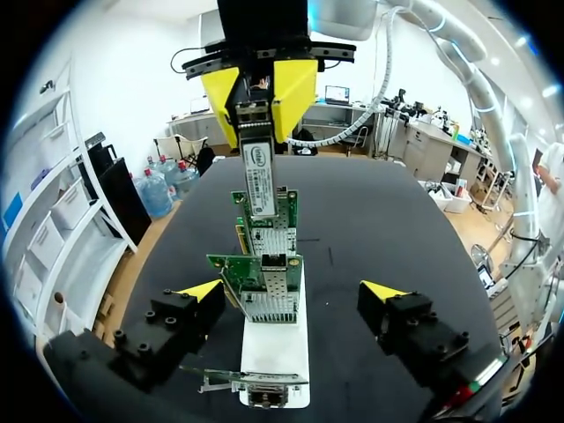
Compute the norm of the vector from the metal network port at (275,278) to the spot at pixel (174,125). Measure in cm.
Around 298.6 centimeters.
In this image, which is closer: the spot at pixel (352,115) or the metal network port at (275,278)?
I'd say the metal network port at (275,278).
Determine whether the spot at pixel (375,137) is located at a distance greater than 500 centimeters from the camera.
no
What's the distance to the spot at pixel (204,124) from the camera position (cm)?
266.5 centimeters or so.
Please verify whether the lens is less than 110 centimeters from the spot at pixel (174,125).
no
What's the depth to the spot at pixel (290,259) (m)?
0.119 meters, roughly.
